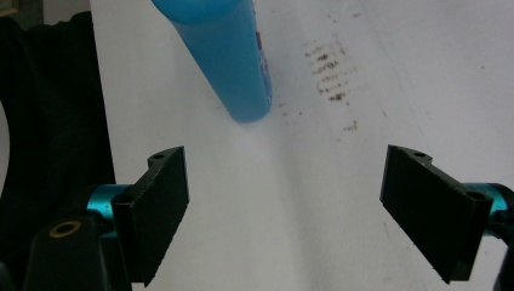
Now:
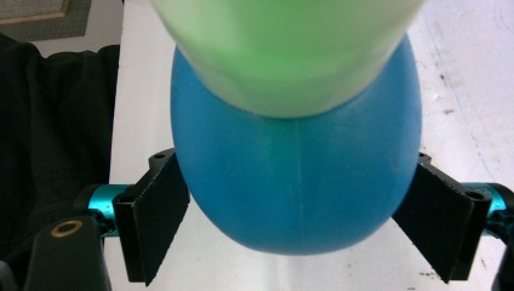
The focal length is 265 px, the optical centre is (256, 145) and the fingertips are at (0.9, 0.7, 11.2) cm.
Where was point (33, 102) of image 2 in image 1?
[29, 60]
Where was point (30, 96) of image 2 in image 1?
[25, 56]
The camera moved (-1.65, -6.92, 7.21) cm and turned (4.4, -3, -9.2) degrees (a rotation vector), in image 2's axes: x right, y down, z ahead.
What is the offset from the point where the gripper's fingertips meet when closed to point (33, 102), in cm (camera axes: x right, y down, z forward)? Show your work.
In image 1: (29, 60)
Lens distortion: small
With the camera's turn undone = (29, 60) rotated by (-4.4, 3, 9.2) degrees = (71, 53)
Parallax in y = 53 - 102 = -49 px
Pixels from centre = 53 - 145 = -92 px
Depth = (focal length * move down - pixels from centre * move ahead) / parallax = (265 * (-6.92) - (-92) * 7.21) / (-49) = (-1833.8 - (-663.32)) / (-49) = -1170.48 / (-49) = 23.9 cm
Right of the camera: about -20.4 cm
Down from the camera: about -3.9 cm
From the fingertips = (right, down, depth) - fingertips = (-20.4, -3.9, 23.9) - (0.9, 0.7, 11.2) = (-21.3, -4.6, 12.7) cm
If I closed now, would that point be between the fingertips? no
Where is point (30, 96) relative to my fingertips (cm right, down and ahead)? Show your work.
In image 1: (25, 56)
Lens distortion: small
With the camera's turn undone = (25, 56) rotated by (-4.4, 3, 9.2) degrees = (68, 49)
Parallax in y = 49 - 96 = -47 px
Pixels from centre = 49 - 145 = -96 px
Depth = (focal length * move down - pixels from centre * move ahead) / parallax = (265 * (-6.92) - (-96) * 7.21) / (-47) = (-1833.8 - (-692.16)) / (-47) = -1141.64 / (-47) = 24.3 cm
Right of the camera: about -21.0 cm
Down from the camera: about -4.5 cm
From the fingertips = (right, down, depth) - fingertips = (-21.0, -4.5, 24.3) - (0.9, 0.7, 11.2) = (-21.9, -5.2, 13.1) cm
If I closed now, would that point be between the fingertips? no
